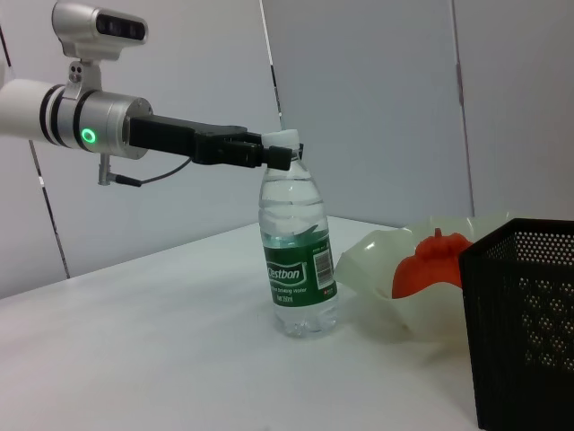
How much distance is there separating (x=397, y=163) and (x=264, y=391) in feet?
1.42

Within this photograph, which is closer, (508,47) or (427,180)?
(508,47)

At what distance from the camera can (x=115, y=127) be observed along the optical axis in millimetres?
456

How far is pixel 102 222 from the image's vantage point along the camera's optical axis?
2.848 ft

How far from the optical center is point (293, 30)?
0.88m

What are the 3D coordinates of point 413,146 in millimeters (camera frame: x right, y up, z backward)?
(158, 93, -719)

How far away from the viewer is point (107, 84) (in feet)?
2.75

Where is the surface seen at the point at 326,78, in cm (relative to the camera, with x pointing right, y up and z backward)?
(5.1, 21.3, -83.9)

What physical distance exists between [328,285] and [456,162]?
0.937 ft

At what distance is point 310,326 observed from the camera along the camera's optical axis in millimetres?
468

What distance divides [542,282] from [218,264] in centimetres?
53.8

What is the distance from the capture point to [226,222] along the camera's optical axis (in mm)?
960

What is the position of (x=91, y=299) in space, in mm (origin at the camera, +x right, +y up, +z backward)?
(-257, -106, -700)

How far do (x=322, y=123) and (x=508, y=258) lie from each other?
56.8 centimetres

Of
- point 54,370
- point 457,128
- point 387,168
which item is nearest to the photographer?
point 54,370

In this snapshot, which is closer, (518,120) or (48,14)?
(518,120)

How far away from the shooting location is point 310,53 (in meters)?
0.85

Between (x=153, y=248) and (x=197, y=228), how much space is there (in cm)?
8.0

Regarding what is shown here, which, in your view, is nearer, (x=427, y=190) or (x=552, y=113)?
(x=552, y=113)

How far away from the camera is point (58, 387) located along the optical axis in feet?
1.56

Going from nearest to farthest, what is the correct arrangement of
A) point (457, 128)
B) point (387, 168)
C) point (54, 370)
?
point (54, 370) < point (457, 128) < point (387, 168)

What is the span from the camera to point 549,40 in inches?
20.69

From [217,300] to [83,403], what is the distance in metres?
0.21
